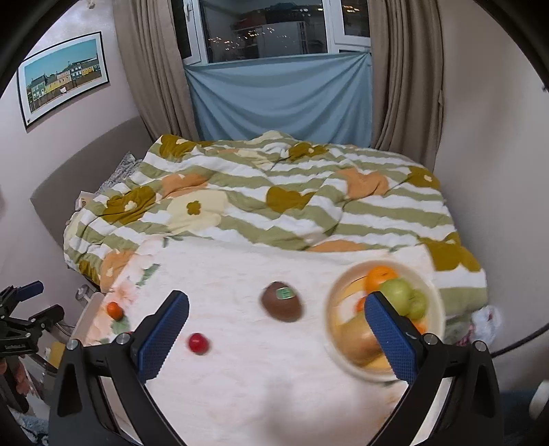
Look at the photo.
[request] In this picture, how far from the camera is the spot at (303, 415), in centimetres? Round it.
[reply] ~20 centimetres
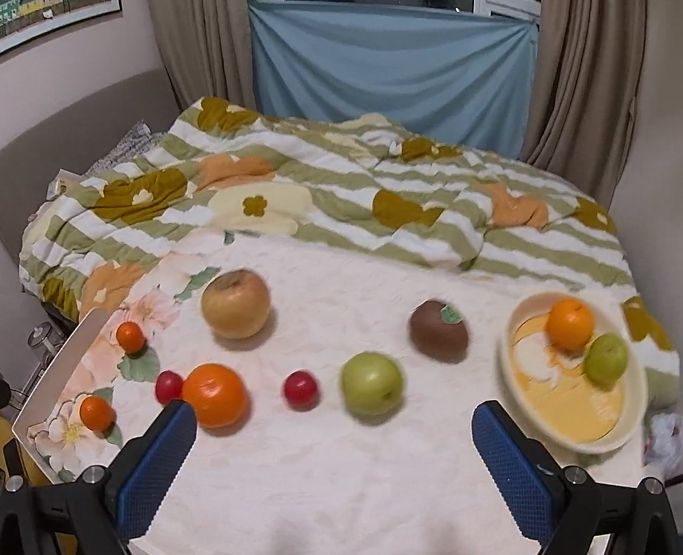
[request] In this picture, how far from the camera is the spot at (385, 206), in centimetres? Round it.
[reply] ~78 centimetres
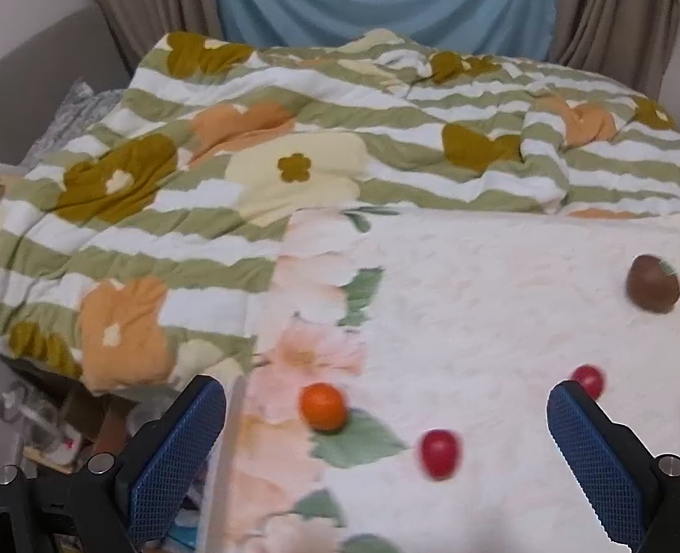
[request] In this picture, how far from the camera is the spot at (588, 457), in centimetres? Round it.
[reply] ~7 centimetres
